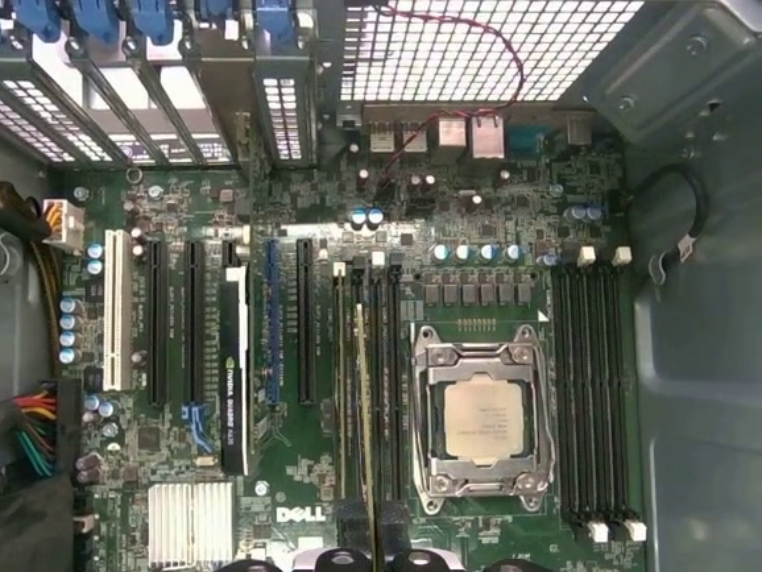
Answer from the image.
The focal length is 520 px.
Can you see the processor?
yes
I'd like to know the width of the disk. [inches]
not in the image
